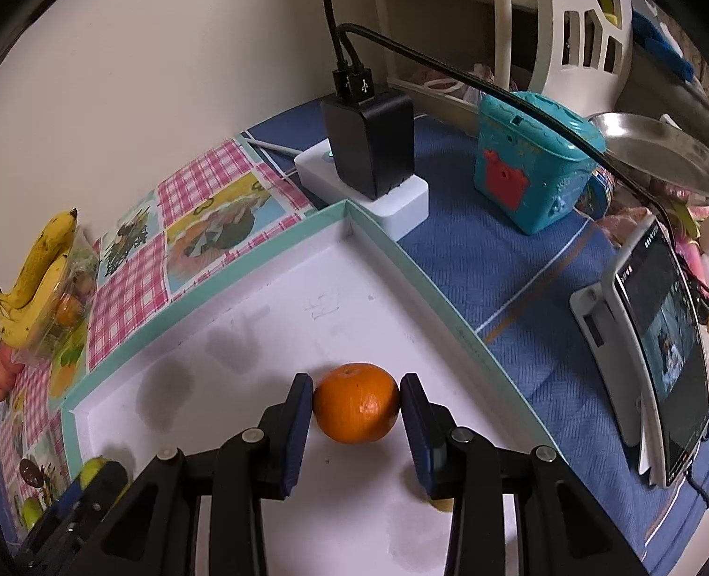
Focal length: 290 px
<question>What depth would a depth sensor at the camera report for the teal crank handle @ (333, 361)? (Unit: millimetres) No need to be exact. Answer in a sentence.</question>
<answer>I don't see any teal crank handle in this image.</answer>
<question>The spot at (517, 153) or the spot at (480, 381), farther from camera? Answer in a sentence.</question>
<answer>The spot at (517, 153) is more distant.</answer>
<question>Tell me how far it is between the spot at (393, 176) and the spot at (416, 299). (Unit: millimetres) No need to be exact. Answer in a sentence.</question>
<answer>I get 80 millimetres.</answer>
